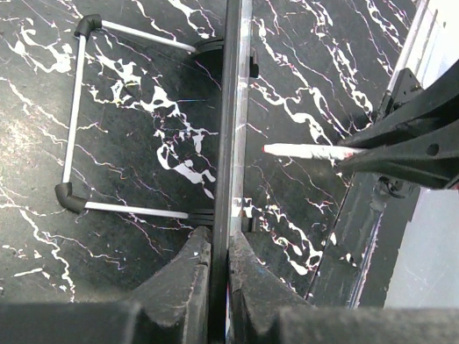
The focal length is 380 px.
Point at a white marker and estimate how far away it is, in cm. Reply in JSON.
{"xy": [289, 150], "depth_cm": 29.3}
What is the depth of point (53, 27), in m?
0.289
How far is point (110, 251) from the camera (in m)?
0.288
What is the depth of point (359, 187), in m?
0.476
